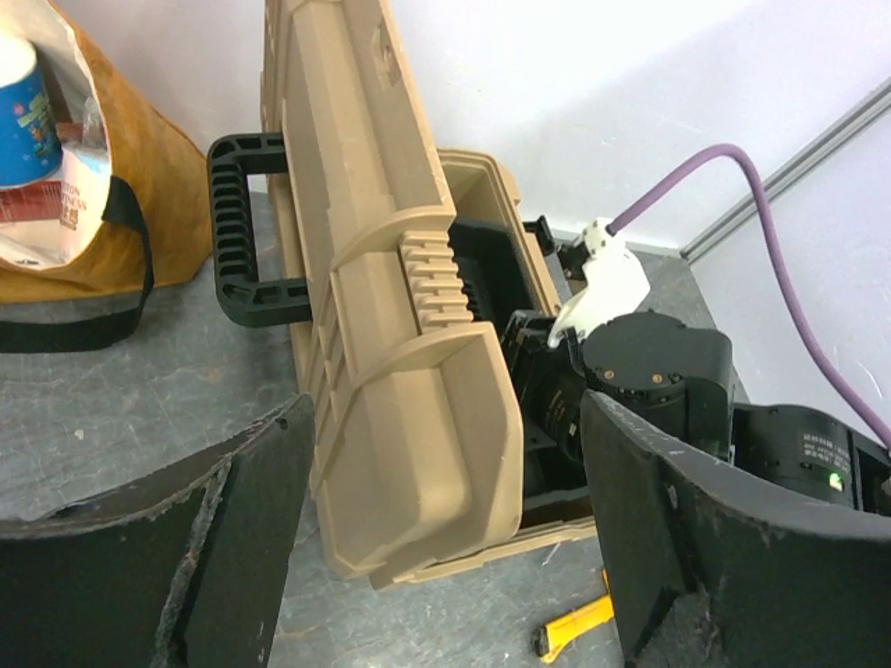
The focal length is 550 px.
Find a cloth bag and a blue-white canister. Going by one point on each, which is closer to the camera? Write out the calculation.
Cloth bag: pixel (149, 242), depth ≈ 41.9 cm
Blue-white canister: pixel (29, 142), depth ≈ 49.9 cm
Compare the depths: 41.9 < 49.9
Closer: cloth bag
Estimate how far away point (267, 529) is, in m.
0.112
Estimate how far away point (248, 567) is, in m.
0.102
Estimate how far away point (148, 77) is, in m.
0.590
